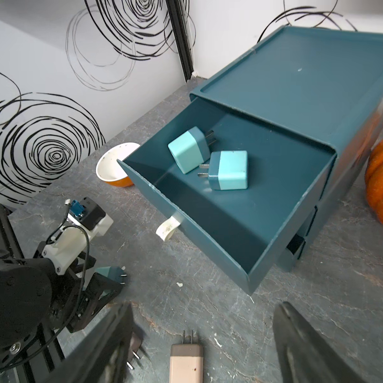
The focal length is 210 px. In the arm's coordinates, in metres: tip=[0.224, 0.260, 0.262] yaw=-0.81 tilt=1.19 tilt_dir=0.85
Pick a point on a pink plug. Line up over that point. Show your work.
Pink plug: at (186, 363)
Where the gripper would land: (245, 364)
Error right in the image ≈ -0.072 m
Error up in the image ≈ -0.002 m
Image right, in the arm's axes = (cos(yaw), sin(yaw)) = (cos(-0.81), sin(-0.81)) = (0.689, -0.724)
Image up, in the arm's axes = (-sin(yaw), cos(yaw)) = (0.724, 0.689)
Move = error right × image right + error up × image up = -0.072 × (0.689, -0.724) + (-0.002) × (0.724, 0.689) = (-0.051, 0.051) m
Goal = tip + move = (0.224, 0.260) + (-0.051, 0.051) = (0.173, 0.311) m
Length of the move = √((-0.051)² + 0.051²) = 0.072 m
Lined up before moving (within 0.02 m)? 0.072 ≥ 0.02, so no
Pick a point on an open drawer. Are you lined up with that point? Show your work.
Open drawer: at (233, 238)
Where the gripper would land: (245, 364)
Error right in the image ≈ 0.010 m, after correcting for the viewing angle (in raw pixels, the point is left of the landing spot)
Error up in the image ≈ 0.087 m
Image right, in the arm's axes = (cos(yaw), sin(yaw)) = (cos(-0.81), sin(-0.81)) = (0.689, -0.724)
Image up, in the arm's axes = (-sin(yaw), cos(yaw)) = (0.724, 0.689)
Move = error right × image right + error up × image up = 0.010 × (0.689, -0.724) + 0.087 × (0.724, 0.689) = (0.070, 0.053) m
Goal = tip + move = (0.224, 0.260) + (0.070, 0.053) = (0.294, 0.313) m
Length of the move = √(0.070² + 0.053²) = 0.088 m
Lined up (within 0.02 m)? 0.088 ≥ 0.02, so no
